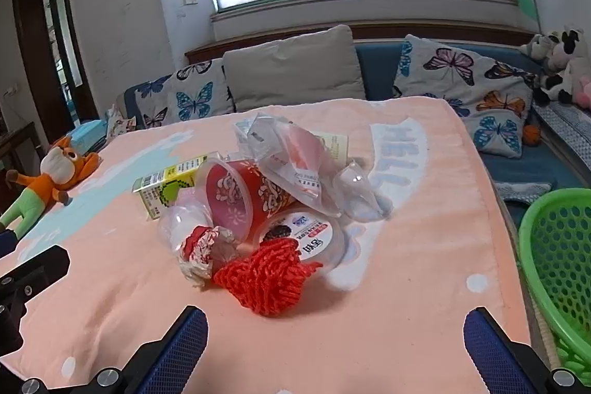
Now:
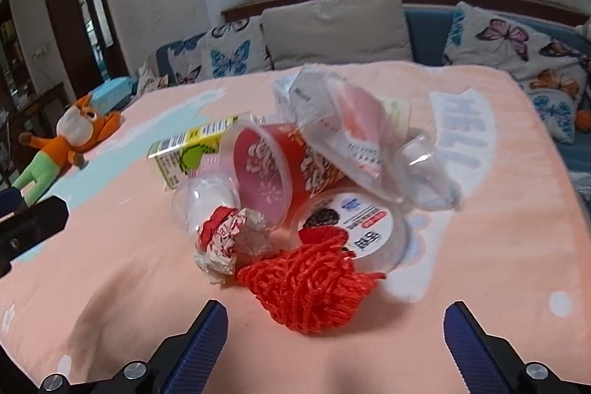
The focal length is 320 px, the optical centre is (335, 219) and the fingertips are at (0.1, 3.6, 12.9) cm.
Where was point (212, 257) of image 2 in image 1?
[193, 264]
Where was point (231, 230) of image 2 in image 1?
[208, 242]
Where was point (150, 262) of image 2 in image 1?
[139, 276]
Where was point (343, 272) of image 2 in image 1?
[290, 263]
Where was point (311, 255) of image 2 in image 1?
[267, 252]
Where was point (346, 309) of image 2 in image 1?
[295, 290]
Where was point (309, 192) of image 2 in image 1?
[267, 212]
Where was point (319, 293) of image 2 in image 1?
[273, 277]
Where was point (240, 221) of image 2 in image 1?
[214, 235]
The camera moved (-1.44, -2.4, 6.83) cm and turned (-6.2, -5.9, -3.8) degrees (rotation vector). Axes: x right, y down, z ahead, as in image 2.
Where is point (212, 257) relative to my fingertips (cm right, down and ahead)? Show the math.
In image 1: (193, 264)
Lens distortion: small
Without the rotation = (193, 264) rotated by (6.2, 5.9, 3.8) degrees = (230, 220)
Disparity in y = 220 - 257 = -37 px
Pixels from centre = 220 - 219 = 1 px
Depth = (focal length × move down - pixels from centre × move ahead) / disparity = (320 × (-2.4) - 1 × 6.83) / (-37) = (-768 - 6.83) / (-37) = -774.83 / (-37) = 20.9 cm
Right of the camera ≈ -8.6 cm
Down from the camera ≈ 2.6 cm
Offset = (right, down, depth) - fingertips = (-8.6, 2.6, 20.9) - (0.1, 3.6, 12.9) = (-8.7, -1.0, 8.0) cm
Between the fingers? no
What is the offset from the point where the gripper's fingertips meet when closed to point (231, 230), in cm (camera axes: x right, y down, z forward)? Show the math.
In image 1: (208, 242)
Lens distortion: small
Without the rotation = (208, 242) rotated by (6.2, 5.9, 3.8) degrees = (245, 200)
Disparity in y = 200 - 230 = -30 px
Pixels from centre = 200 - 219 = -19 px
Depth = (focal length × move down - pixels from centre × move ahead) / disparity = (320 × (-2.4) - (-19) × 6.83) / (-30) = (-768 - (-129.77)) / (-30) = -638.23 / (-30) = 21.3 cm
Right of the camera ≈ -7.2 cm
Down from the camera ≈ 0.8 cm
Offset = (right, down, depth) - fingertips = (-7.2, 0.8, 21.3) - (0.1, 3.6, 12.9) = (-7.3, -2.8, 8.4) cm
Between the fingers? no
